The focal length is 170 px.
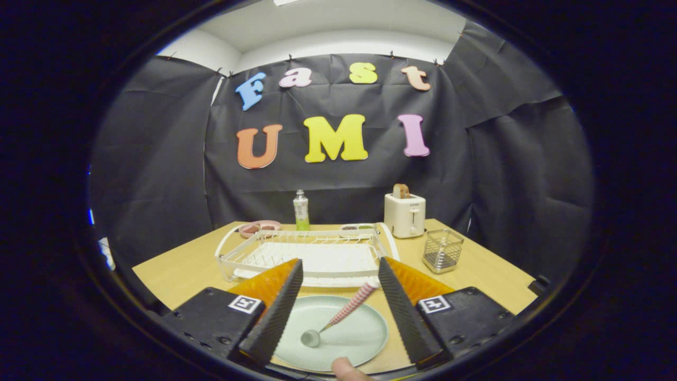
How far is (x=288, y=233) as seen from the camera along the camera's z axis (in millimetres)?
542

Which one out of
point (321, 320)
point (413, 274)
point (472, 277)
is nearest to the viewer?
point (413, 274)

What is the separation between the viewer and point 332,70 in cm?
85.2

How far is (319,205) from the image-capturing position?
3.101 feet

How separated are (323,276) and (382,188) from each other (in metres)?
0.731

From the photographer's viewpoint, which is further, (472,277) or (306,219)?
(306,219)

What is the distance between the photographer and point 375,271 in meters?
0.288

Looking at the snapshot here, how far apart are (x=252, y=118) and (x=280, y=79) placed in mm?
387

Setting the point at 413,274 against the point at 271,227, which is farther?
the point at 271,227

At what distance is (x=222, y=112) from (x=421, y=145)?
1354 millimetres

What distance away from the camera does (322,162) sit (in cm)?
93.0

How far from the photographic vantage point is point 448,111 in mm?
874

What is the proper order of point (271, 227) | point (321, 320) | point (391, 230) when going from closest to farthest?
1. point (321, 320)
2. point (391, 230)
3. point (271, 227)

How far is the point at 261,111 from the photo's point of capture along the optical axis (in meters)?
0.860

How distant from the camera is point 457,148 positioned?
2.932 feet

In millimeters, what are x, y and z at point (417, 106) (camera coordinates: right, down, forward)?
(486, -667, 892)

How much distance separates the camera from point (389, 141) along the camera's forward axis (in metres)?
0.919

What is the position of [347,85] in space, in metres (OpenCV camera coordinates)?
(0.024, -0.805, 0.875)

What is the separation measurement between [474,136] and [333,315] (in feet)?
4.110

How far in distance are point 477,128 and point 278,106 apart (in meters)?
1.269

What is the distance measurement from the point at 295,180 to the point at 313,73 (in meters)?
0.854

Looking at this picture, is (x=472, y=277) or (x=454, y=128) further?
(x=454, y=128)

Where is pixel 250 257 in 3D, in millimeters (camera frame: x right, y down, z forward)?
(-277, 216, 422)
